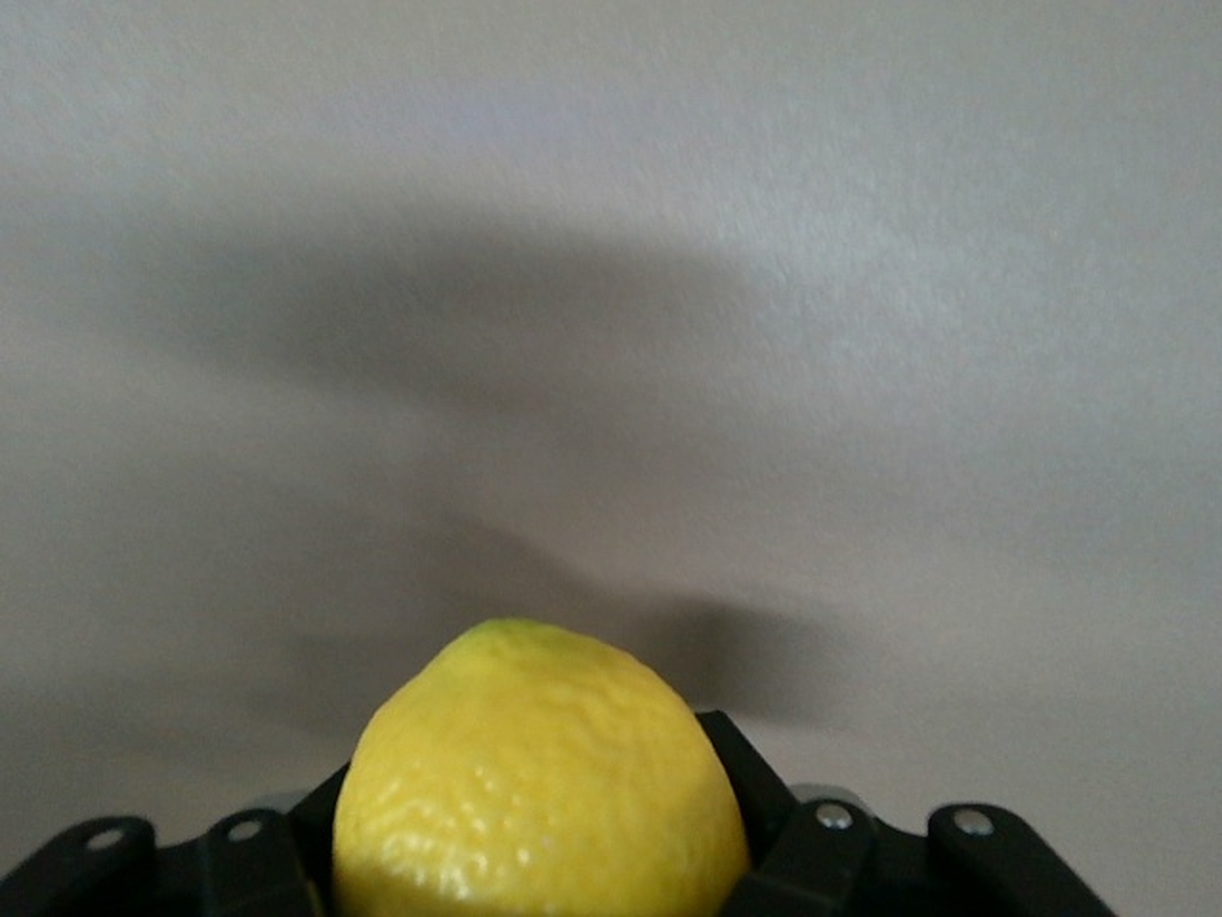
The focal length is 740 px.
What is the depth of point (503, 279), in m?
0.16
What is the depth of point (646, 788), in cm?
9.8
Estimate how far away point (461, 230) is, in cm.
15.4
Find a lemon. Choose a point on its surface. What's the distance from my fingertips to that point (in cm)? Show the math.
Where the fingertips would meet: pixel (566, 730), depth ≈ 16.4 cm
Lemon: pixel (537, 774), depth ≈ 9.3 cm
Ahead = object depth - fingertip depth = 9.3 - 16.4 = -7.1 cm
Right of the fingertips ≈ 0.1 cm
Down from the fingertips ≈ -2.0 cm
Straight-line distance = sqrt(ahead^2 + right^2 + down^2) = sqrt((-7.1)^2 + 0.1^2 + (-2.0)^2) = 7.4 cm
